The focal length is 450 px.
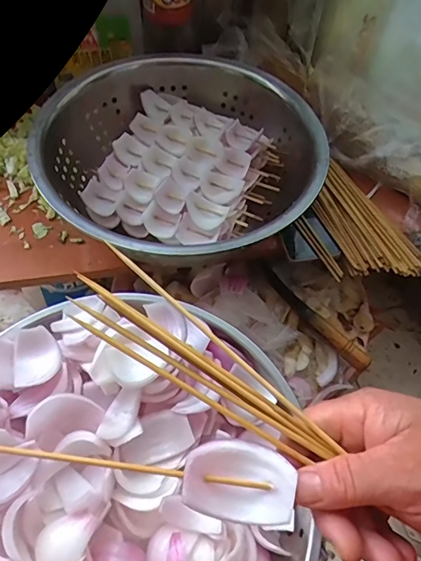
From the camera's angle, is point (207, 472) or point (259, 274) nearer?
point (207, 472)

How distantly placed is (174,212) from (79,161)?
0.536 feet

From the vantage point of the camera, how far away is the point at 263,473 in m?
0.24

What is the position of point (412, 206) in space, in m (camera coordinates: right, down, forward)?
(0.283, -0.103, 0.632)

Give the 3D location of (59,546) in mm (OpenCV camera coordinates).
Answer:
(-108, 191, 324)

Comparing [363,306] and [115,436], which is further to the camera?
[363,306]

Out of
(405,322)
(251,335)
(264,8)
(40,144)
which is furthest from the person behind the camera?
(405,322)

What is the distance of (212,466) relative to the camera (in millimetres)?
239

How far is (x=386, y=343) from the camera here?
83.0 centimetres

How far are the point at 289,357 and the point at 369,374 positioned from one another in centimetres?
27.6

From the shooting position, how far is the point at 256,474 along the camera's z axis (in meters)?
0.24

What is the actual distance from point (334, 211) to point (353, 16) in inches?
10.65

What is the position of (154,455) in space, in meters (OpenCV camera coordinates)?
(-0.047, 0.148, 0.382)

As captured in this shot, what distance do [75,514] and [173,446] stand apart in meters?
0.09

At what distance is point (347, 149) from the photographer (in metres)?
0.67

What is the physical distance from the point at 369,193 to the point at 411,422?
493 millimetres

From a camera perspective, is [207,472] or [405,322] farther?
[405,322]

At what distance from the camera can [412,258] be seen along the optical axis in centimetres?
60.5

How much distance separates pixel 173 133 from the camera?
610 mm

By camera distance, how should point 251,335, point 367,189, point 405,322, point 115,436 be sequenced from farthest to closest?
1. point 405,322
2. point 367,189
3. point 251,335
4. point 115,436

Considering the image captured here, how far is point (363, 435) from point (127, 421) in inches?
8.03

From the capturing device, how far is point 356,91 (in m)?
0.64

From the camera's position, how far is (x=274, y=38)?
28.77 inches
